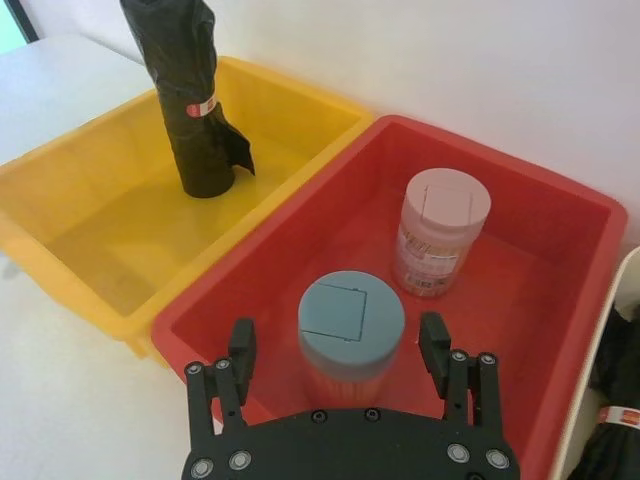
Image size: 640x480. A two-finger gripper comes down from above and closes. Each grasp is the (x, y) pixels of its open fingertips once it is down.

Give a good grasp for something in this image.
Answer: [[385, 213], [492, 245]]

